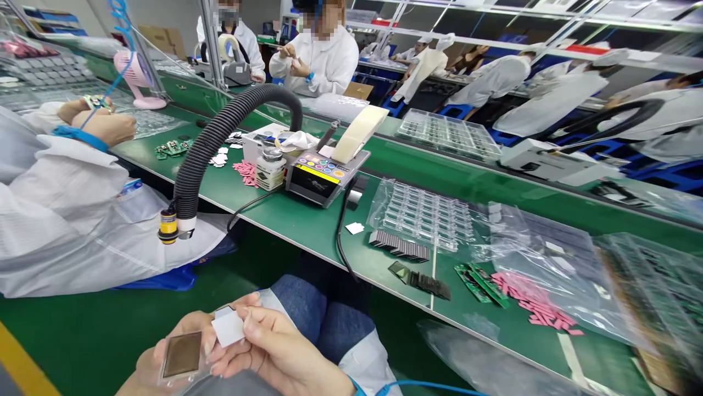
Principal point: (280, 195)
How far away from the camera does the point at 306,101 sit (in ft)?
3.05

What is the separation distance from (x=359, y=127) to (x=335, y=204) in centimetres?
22.5

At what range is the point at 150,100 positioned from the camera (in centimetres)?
62.0

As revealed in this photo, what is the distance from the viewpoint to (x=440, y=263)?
0.33 m

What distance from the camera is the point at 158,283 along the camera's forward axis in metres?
0.76

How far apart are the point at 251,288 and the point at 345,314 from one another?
60.9 centimetres

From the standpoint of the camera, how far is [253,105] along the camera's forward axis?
8.92 inches

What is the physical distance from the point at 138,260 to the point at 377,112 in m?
0.63

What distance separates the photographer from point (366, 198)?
427 mm

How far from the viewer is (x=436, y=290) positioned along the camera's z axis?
0.958ft

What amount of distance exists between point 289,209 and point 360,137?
22.6cm

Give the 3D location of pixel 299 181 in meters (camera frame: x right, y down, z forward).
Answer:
(0.039, -0.038, 0.354)

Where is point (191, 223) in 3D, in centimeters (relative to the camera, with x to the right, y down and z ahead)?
(-12.9, 5.3, 25.0)

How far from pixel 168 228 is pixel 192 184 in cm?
8.8

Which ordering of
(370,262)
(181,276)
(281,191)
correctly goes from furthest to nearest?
(181,276) → (281,191) → (370,262)

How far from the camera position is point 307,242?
1.119ft

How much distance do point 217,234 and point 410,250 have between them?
45.9 centimetres

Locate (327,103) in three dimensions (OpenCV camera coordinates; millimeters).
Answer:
(208, -549, 772)

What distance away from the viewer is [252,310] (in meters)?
0.20

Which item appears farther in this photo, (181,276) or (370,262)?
(181,276)

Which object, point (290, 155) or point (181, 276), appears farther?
point (181, 276)

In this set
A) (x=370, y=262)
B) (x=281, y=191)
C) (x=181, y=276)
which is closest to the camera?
(x=370, y=262)
